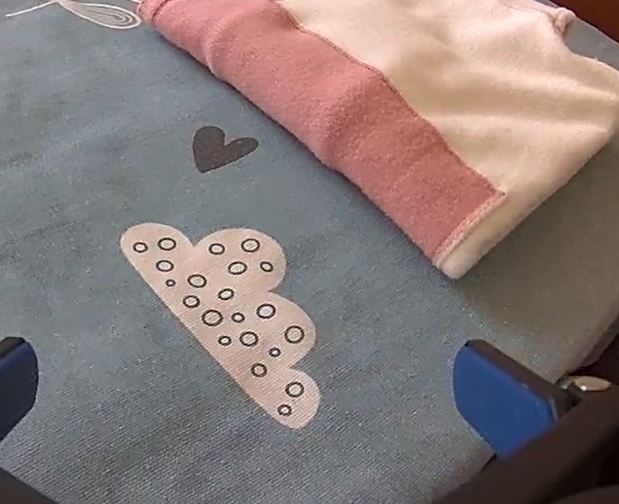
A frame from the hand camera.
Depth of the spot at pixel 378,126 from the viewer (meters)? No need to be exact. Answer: 0.34 m
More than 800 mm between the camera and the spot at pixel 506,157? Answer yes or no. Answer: no
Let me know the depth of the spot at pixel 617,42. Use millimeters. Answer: 590 mm
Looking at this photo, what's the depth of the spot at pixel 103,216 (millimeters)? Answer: 327 mm
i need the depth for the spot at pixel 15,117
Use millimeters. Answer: 357 mm
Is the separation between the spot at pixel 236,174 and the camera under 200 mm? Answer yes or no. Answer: no
